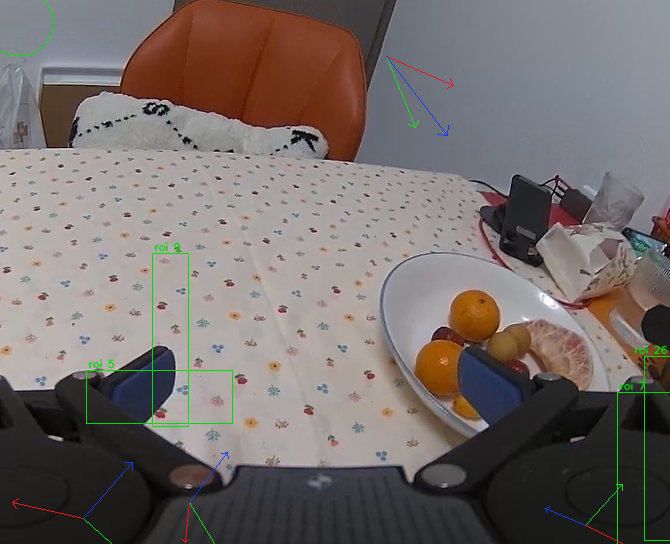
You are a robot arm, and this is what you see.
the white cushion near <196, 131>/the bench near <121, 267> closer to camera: the bench
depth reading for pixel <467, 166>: 131.5 cm
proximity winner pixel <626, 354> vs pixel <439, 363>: pixel <439, 363>
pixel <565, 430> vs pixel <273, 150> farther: pixel <273, 150>
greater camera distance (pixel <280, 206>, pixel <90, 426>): pixel <280, 206>
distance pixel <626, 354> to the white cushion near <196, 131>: 73.8 cm
